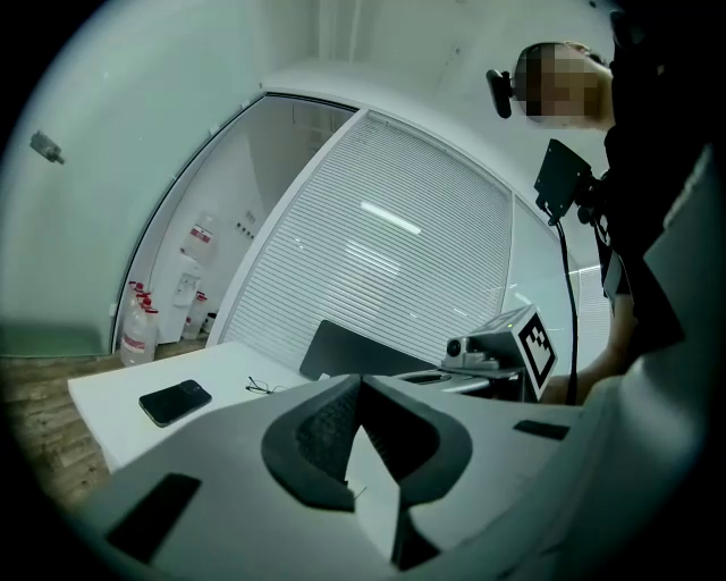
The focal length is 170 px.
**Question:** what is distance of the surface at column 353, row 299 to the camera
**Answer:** The depth is 71.0 centimeters.

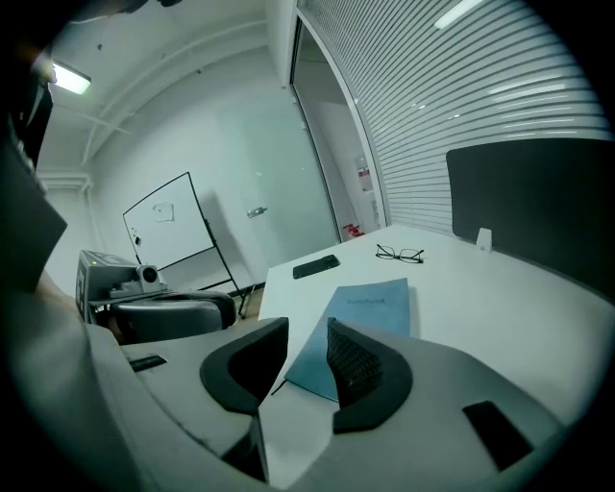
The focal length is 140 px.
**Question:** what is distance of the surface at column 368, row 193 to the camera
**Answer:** The depth is 164.5 centimeters.

